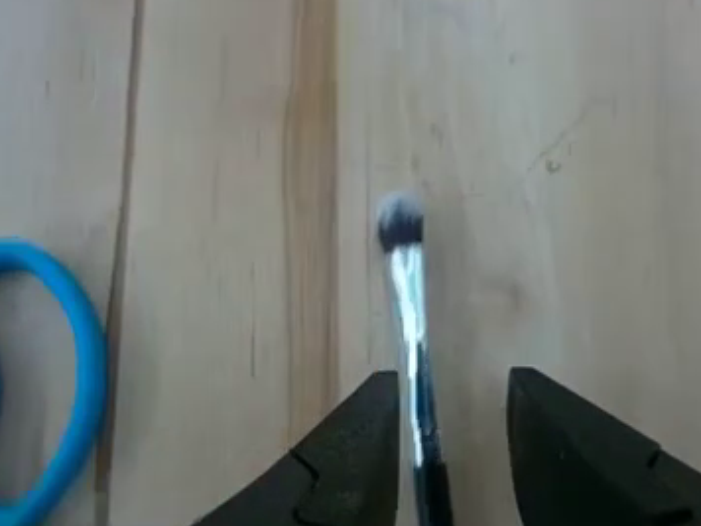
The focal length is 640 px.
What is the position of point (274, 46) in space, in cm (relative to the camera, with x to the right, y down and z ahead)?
(-1.6, -4.8, 14.3)

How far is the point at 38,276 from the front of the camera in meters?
0.129

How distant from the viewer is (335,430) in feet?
0.262

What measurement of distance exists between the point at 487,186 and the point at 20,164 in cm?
9.9

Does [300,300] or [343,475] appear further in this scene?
[300,300]

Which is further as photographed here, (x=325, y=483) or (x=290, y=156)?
(x=290, y=156)

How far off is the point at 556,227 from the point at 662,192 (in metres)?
0.024

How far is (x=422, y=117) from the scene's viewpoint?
0.447ft

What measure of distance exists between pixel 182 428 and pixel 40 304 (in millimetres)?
39

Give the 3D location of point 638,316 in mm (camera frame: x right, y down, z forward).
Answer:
(57, 10, 121)

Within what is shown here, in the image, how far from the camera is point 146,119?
0.463 ft

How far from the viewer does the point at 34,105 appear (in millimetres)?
144

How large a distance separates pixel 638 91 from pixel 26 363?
0.452 feet

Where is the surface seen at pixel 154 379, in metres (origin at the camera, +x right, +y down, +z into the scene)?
(-0.038, 0.023, 0.126)

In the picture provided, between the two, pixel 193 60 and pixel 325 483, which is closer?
pixel 325 483

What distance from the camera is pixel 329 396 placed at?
123 mm

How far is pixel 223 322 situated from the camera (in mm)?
128

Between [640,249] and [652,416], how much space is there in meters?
0.033

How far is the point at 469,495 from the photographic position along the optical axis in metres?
0.116

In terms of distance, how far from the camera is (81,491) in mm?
122

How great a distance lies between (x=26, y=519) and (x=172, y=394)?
0.032 m
